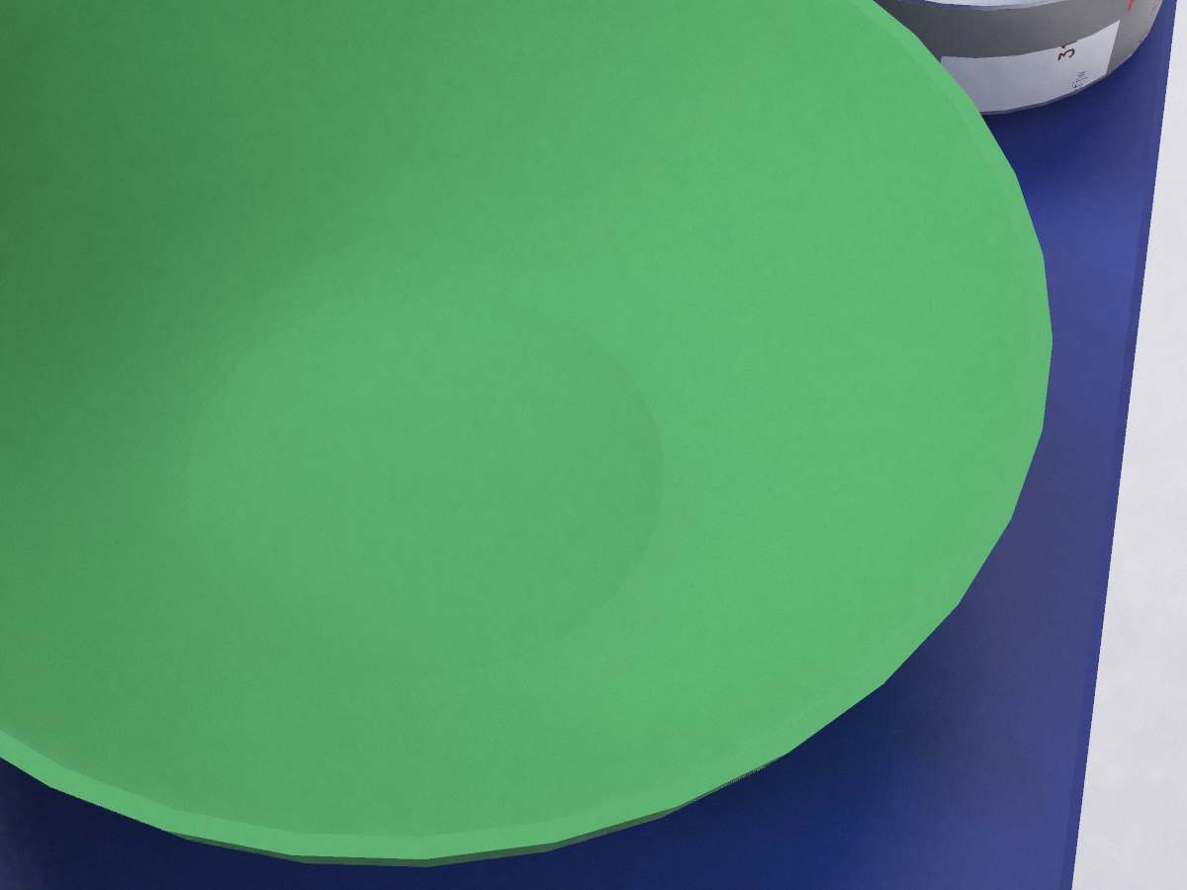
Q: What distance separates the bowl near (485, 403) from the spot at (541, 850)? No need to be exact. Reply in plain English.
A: About 4 in, straight-line.
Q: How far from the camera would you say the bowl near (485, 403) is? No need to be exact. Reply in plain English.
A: The depth is 15 in.
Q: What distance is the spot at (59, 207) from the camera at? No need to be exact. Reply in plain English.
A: That's 15 in.
